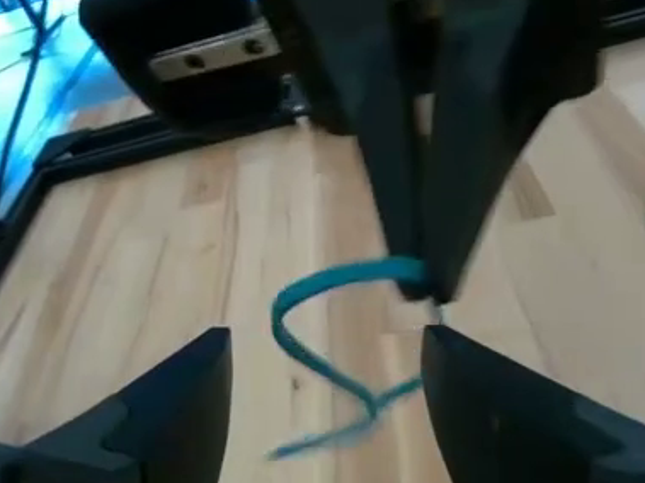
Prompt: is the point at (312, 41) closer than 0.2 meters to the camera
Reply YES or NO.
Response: YES

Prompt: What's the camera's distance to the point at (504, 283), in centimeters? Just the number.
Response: 36.5

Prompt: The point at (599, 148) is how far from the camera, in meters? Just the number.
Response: 0.441

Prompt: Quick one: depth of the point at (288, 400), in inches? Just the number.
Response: 13.3

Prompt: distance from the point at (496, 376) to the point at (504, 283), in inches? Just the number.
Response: 11.7

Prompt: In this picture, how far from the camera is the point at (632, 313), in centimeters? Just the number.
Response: 32.8

